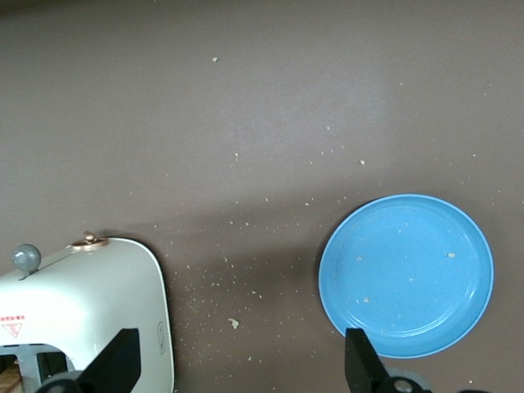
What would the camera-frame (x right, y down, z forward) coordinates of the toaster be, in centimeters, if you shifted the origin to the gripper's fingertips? -16.4, 2.8, 11.1
